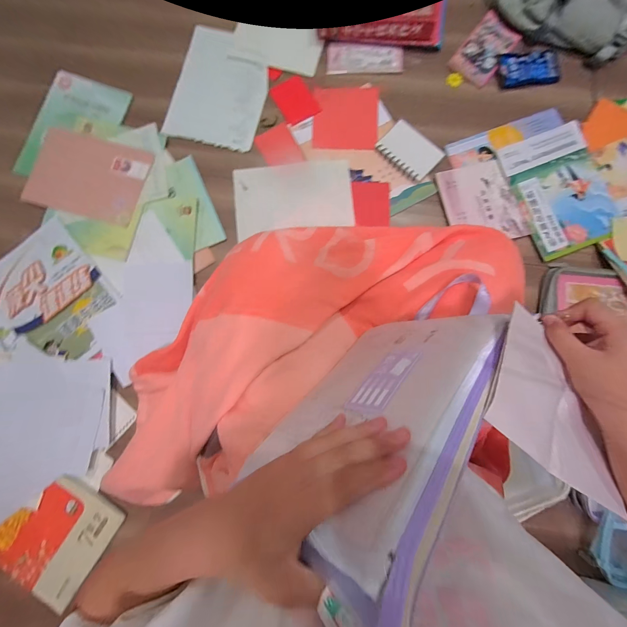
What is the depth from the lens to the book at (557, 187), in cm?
57.4
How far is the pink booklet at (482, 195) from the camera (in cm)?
58.4
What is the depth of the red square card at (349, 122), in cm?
61.2
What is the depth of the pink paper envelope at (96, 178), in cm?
59.7
